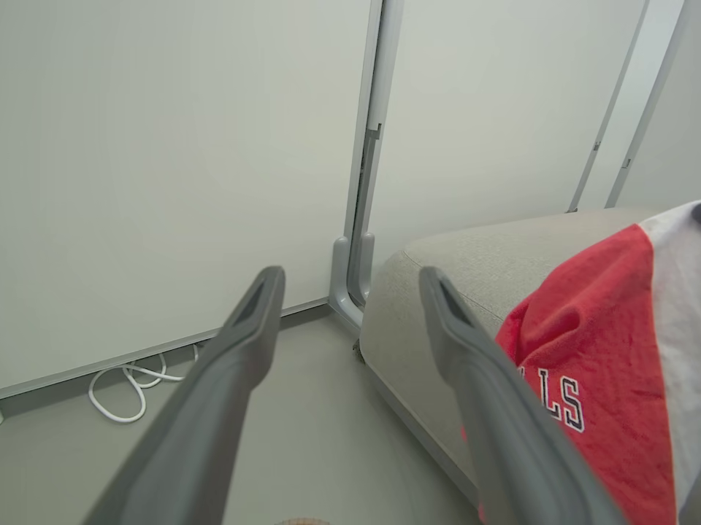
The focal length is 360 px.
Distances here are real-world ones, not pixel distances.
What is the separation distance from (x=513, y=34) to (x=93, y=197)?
954 millimetres

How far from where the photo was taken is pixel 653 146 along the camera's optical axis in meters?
1.16

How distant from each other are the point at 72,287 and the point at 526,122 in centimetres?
115.1

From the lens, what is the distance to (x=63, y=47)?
431 mm

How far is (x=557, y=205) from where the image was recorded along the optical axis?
1348 millimetres

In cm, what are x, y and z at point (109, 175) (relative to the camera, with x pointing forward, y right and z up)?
(52.2, -35.3, 12.8)

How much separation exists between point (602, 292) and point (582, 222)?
0.67 meters

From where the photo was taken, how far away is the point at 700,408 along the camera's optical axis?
150mm

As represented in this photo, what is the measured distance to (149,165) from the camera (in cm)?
54.6

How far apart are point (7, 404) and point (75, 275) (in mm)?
302

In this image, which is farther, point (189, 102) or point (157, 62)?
point (189, 102)

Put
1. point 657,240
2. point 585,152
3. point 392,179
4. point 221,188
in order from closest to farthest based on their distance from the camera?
point 657,240, point 221,188, point 392,179, point 585,152

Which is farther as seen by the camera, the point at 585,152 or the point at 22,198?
the point at 585,152

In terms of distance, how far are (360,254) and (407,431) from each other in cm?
40.7

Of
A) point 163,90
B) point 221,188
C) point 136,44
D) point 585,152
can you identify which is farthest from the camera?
point 585,152

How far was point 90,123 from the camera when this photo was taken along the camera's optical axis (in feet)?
1.58

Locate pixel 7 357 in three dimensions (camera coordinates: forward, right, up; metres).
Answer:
(0.549, -0.531, -0.148)

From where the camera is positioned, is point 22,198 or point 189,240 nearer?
point 22,198

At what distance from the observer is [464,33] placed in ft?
2.46

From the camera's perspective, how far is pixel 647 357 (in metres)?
0.16

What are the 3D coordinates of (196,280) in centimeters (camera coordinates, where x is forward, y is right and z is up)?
(67.4, -28.7, -3.3)

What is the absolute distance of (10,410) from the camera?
0.61 metres

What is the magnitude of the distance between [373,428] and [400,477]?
100 millimetres
